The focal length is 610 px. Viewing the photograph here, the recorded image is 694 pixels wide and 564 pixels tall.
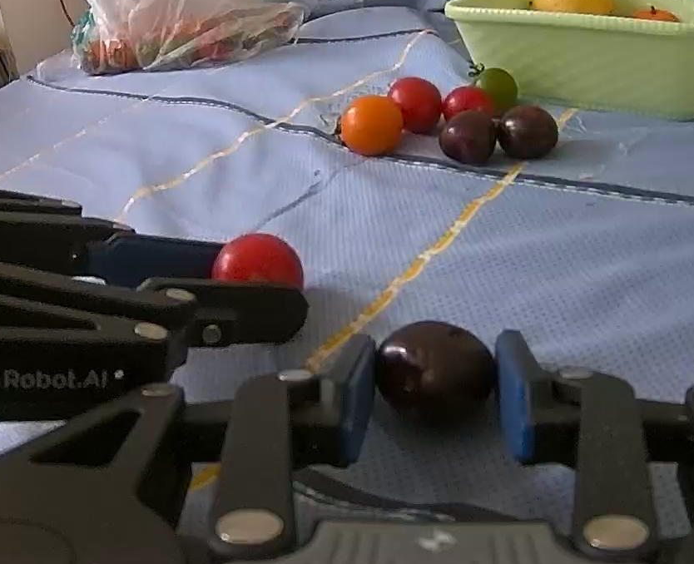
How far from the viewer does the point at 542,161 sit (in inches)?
10.42

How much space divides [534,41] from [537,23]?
14mm

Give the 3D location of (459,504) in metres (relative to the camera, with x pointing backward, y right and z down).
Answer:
(-0.139, 0.025, 0.053)

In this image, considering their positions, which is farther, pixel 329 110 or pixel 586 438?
pixel 329 110

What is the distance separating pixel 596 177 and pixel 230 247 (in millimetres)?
154

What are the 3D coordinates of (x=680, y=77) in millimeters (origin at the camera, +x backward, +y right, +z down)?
(-262, 163, -99)

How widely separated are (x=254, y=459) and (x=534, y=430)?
4.4 cm

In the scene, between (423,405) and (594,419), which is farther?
(423,405)

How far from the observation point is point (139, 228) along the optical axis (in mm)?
280

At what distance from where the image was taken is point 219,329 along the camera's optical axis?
0.545ft

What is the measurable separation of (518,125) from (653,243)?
91 mm

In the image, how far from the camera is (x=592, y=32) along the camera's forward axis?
0.884 feet

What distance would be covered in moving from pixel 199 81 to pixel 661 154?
35.0 cm

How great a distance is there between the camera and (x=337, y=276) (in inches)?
8.79

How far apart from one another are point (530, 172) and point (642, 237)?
68 millimetres

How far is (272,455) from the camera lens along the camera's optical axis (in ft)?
0.247

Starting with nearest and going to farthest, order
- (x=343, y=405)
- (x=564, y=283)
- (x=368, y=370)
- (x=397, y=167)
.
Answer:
(x=343, y=405)
(x=368, y=370)
(x=564, y=283)
(x=397, y=167)

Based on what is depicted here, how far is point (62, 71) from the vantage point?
0.591 m

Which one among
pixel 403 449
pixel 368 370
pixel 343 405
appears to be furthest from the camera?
pixel 403 449

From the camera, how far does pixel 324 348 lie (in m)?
0.193

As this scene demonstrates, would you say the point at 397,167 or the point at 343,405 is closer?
the point at 343,405

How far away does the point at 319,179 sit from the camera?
0.287 meters

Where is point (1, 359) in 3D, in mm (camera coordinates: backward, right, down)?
(-104, -66, 16)
